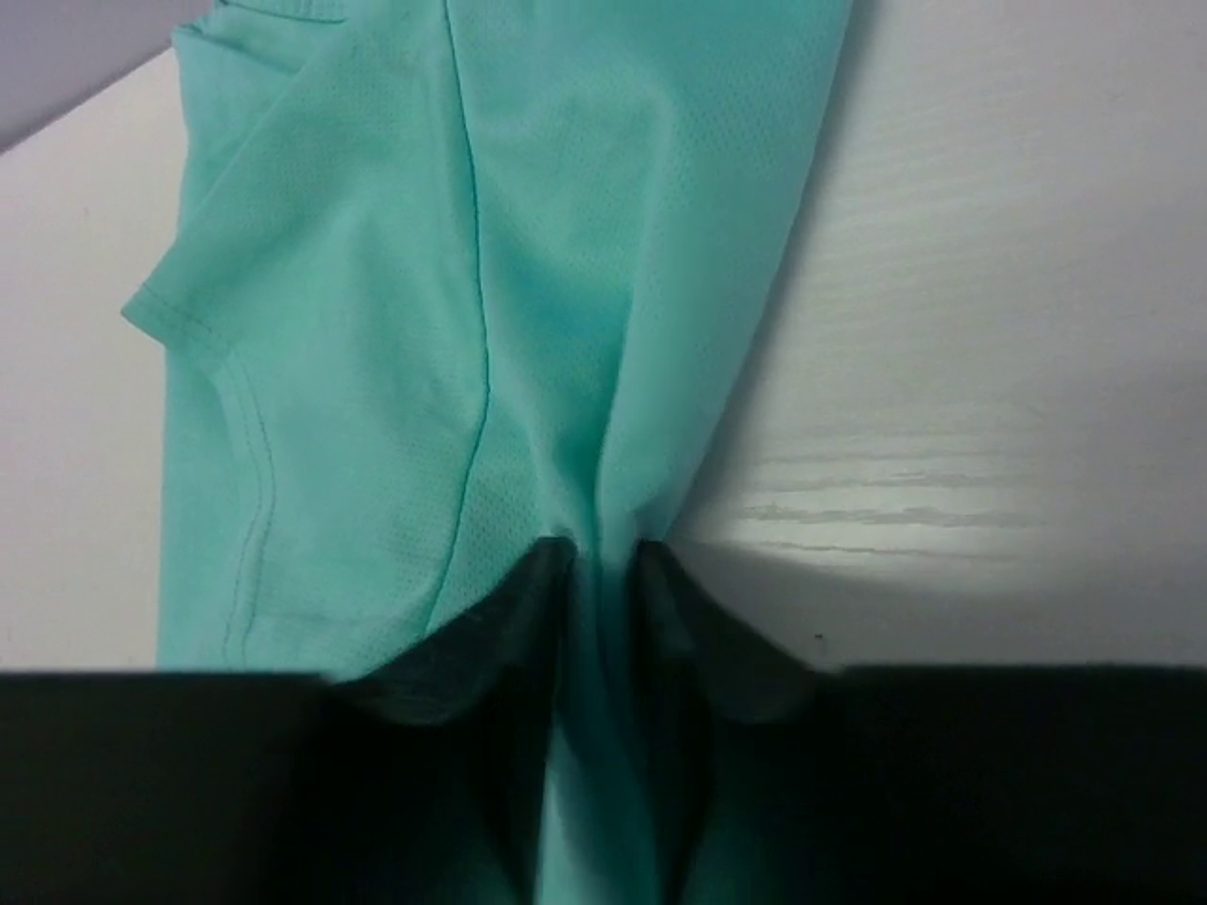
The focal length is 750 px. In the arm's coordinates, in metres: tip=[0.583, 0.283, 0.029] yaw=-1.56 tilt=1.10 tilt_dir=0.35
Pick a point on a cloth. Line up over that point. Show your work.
Cloth: pixel (455, 296)
Spot straight below the gripper: (585, 543)
Offset right in the picture ≈ -0.042 m
Offset up in the picture ≈ 0.061 m
Picture right, in the arm's axes = (cos(yaw), sin(yaw)) = (cos(-1.56), sin(-1.56)) = (0.011, -1.000)
Picture up, in the arm's axes = (-sin(yaw), cos(yaw)) = (1.000, 0.011)
Move = offset right × picture right + offset up × picture up = -0.042 × (0.011, -1.000) + 0.061 × (1.000, 0.011) = (0.061, 0.043) m
Target = tip + move = (0.583, 0.283) + (0.061, 0.043) = (0.644, 0.326) m
Distance to move = √(0.061² + 0.043²) = 0.075 m
Already lined up (within 0.02 m)? 0.075 ≥ 0.02, so no
